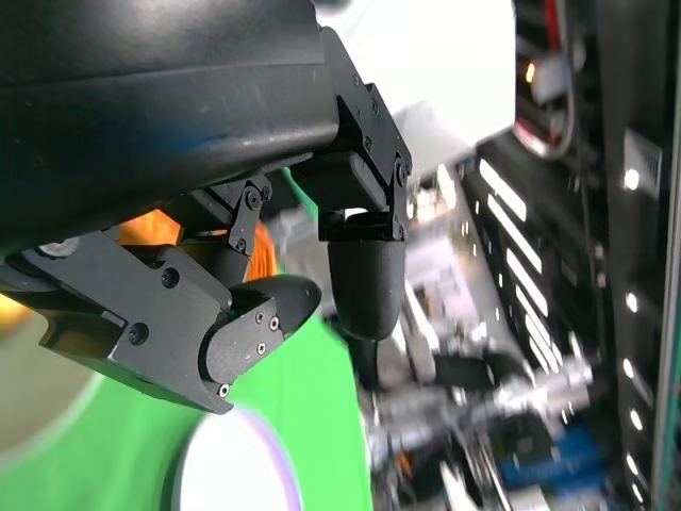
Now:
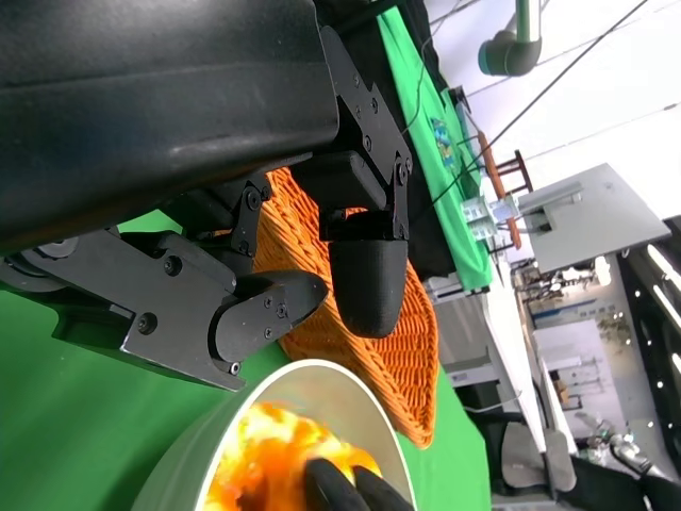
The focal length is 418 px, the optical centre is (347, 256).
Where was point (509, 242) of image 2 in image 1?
hidden
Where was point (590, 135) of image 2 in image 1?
[416, 68]
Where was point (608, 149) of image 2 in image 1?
[432, 80]
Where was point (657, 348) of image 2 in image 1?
[496, 249]
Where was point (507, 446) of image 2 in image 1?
[380, 354]
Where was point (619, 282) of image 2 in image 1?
[462, 200]
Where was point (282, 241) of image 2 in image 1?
hidden
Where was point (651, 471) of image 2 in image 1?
[489, 350]
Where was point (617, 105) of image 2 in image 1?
[435, 39]
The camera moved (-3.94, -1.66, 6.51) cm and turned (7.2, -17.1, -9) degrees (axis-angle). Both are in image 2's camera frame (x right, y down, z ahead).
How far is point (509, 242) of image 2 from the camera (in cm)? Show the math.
Same point in image 1: hidden, so can't triangulate
Depth ~ 117.8 cm
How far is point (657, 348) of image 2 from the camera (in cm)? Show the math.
Same point in image 1: (496, 249)
Lens distortion: small
Corrected for the turn = (496, 249) rotated by (-7.2, 17.1, 9) degrees = (655, 344)
Shift in y = 344 - 348 = -4 px, too small to triangulate
Depth ~ 496.8 cm
